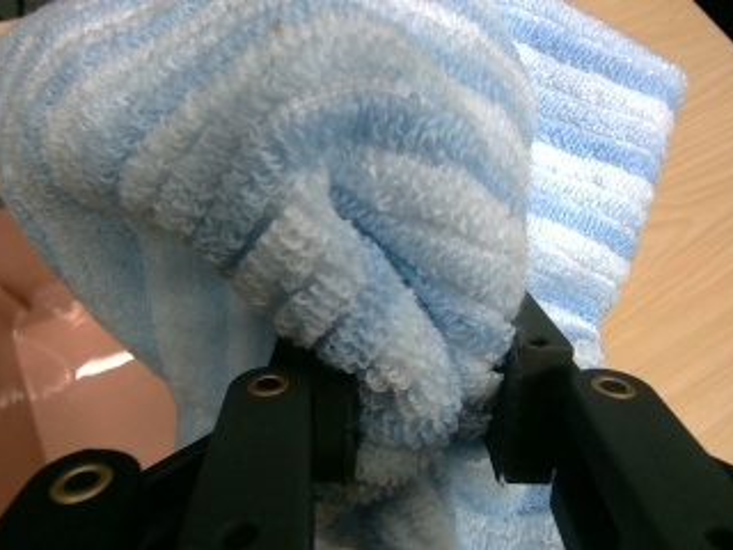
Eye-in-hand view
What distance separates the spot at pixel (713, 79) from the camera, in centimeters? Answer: 50.2 centimeters.
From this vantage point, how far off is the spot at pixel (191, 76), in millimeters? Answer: 71 millimeters.
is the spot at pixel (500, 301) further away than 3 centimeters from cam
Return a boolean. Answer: True
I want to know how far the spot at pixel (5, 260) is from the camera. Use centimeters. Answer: 26.7 centimeters.
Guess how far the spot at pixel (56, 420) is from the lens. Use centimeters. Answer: 27.6 centimeters.
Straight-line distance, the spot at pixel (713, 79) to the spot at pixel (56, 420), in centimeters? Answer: 63.8 centimeters.
